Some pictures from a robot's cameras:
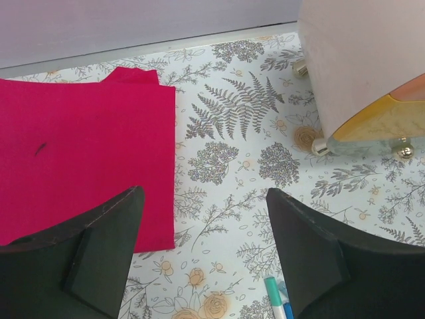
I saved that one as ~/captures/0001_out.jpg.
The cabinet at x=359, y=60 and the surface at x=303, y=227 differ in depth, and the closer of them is the surface at x=303, y=227.
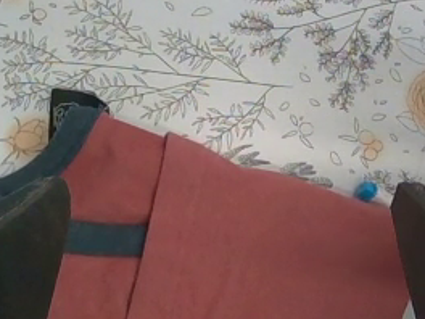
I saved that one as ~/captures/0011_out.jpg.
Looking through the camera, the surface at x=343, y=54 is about 36cm away.
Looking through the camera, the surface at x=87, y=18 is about 34cm away.
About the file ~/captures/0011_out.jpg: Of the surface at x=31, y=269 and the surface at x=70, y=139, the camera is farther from the surface at x=70, y=139.
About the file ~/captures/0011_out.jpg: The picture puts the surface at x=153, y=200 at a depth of 32cm.
